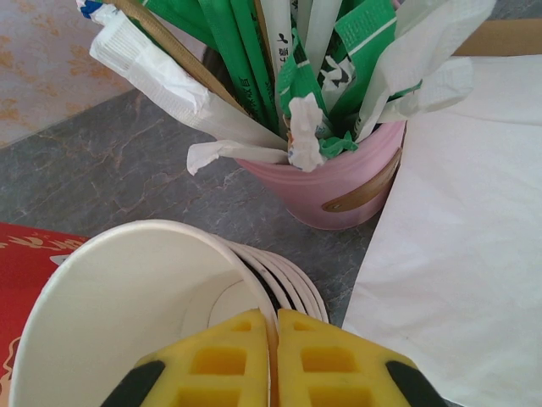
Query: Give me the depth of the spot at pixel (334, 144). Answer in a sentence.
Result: The depth is 0.111m.
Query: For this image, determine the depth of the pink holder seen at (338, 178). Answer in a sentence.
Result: The depth is 0.158m.
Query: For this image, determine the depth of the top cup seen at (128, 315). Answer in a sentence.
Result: The top cup seen at (128, 315) sits about 0.134m away.
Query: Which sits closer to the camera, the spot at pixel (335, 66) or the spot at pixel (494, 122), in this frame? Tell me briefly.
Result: Looks like the spot at pixel (335, 66).
